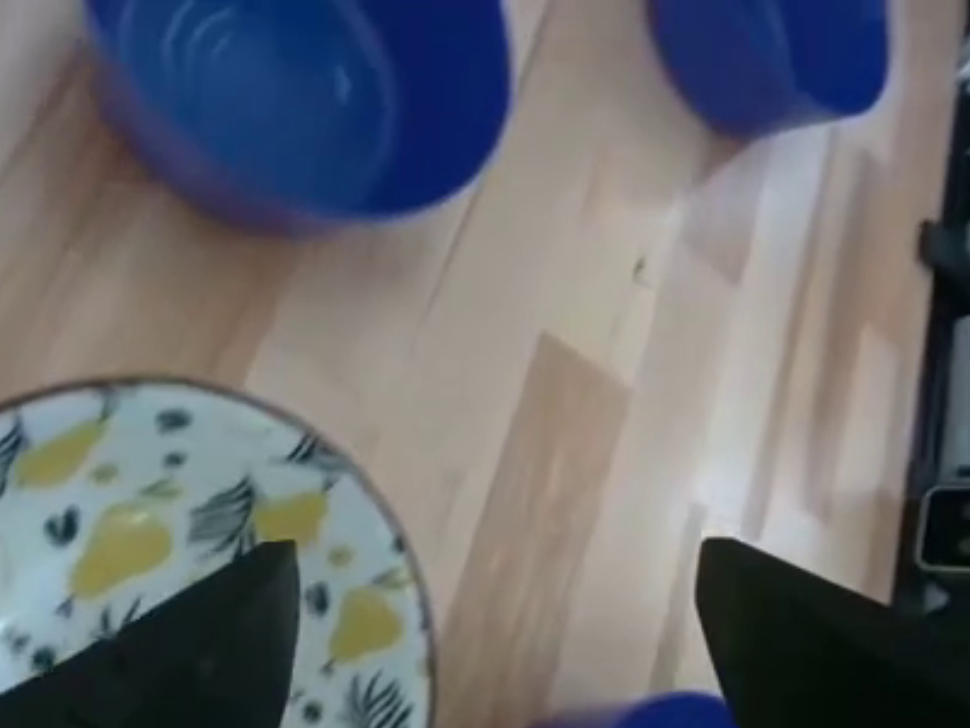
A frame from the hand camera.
the blue bowl at (310, 110) relative offset (hand frame) (inches) = left by 2 / up by 3 / forward by 7
